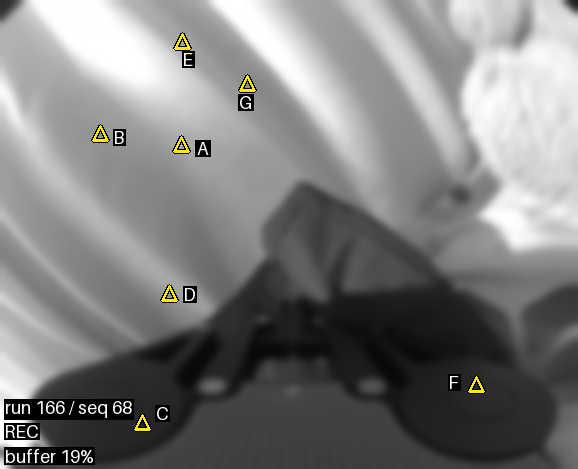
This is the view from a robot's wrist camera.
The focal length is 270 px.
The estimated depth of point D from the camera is 0.288 m.
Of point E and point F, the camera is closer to point F.
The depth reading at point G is 0.198 m.
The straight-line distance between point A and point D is 0.170 m.
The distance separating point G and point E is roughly 0.073 m.
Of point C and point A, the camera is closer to point C.
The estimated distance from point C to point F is 0.076 m.
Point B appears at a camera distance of 0.189 m.
